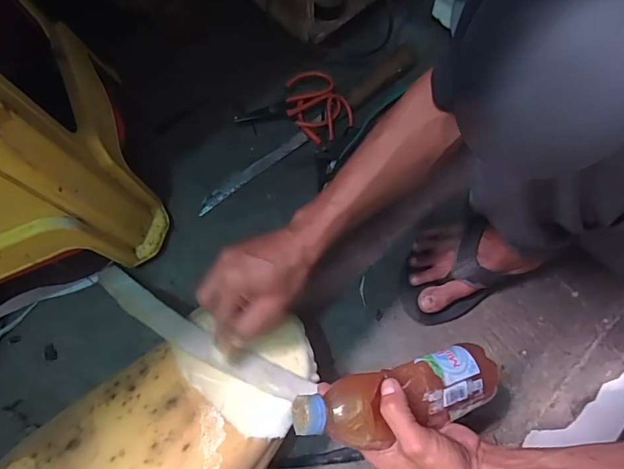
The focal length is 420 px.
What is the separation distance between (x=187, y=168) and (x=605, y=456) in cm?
61.4

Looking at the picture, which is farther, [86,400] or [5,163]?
[86,400]

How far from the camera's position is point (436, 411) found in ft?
1.32

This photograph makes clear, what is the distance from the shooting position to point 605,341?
0.60m

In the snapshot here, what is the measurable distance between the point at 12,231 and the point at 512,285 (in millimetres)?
641

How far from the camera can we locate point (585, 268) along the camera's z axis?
2.038 feet

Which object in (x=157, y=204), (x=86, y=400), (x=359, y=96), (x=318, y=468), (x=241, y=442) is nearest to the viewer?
(x=241, y=442)

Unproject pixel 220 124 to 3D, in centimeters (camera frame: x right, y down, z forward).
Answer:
(-15.2, -18.2, 70.3)

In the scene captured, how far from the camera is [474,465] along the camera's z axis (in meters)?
0.37

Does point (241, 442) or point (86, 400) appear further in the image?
point (86, 400)

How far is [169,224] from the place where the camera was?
625mm

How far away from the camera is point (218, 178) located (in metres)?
0.67

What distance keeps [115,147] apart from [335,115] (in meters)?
0.34

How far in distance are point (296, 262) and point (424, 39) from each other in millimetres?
526

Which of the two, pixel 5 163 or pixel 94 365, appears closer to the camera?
pixel 5 163

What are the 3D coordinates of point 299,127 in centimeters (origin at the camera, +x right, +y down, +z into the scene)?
(-2.0, -17.1, 68.0)

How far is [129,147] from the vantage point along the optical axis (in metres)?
0.65

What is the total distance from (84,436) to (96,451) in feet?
0.08

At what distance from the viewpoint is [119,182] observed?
0.54 m

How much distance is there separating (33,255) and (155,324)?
160mm

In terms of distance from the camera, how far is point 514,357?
58.9 centimetres

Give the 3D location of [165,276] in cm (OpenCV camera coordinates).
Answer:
(-21.7, 6.2, 62.5)

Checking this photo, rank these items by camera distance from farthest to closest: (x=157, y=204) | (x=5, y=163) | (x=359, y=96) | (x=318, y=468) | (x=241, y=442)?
(x=359, y=96) → (x=157, y=204) → (x=318, y=468) → (x=241, y=442) → (x=5, y=163)
